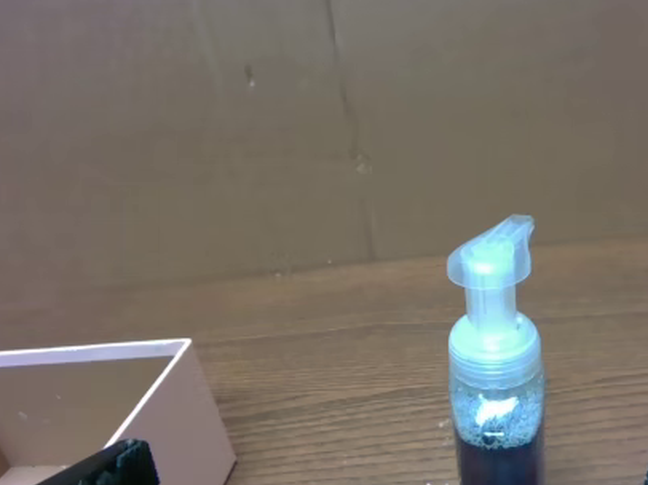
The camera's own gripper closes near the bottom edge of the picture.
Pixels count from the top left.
The bottle lies at roughly 22.1 cm from the camera.
Laterally, the bottle lies away from the gripper tips by 4.5 cm right.
